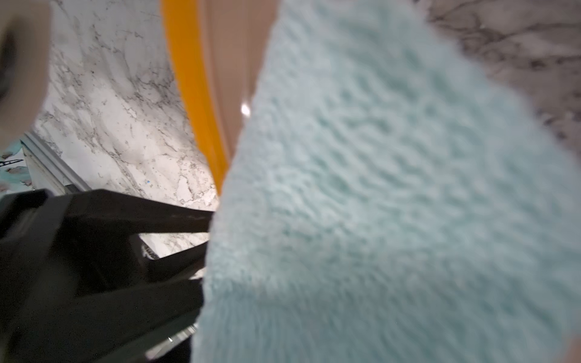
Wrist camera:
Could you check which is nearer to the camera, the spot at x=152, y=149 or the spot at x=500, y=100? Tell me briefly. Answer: Closer: the spot at x=500, y=100
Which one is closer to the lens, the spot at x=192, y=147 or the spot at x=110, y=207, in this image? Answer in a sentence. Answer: The spot at x=110, y=207 is nearer the lens.
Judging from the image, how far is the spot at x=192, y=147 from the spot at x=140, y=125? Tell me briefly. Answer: 2.9 inches
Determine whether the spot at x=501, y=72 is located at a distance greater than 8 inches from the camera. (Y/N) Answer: N.
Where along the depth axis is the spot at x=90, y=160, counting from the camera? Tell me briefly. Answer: Roughly 10.5 inches from the viewpoint.
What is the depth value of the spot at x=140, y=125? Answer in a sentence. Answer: I'd say 7.9 inches.
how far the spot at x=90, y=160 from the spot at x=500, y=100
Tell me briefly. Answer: approx 15.6 inches
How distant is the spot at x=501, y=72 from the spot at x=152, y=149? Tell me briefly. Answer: roughly 9.9 inches
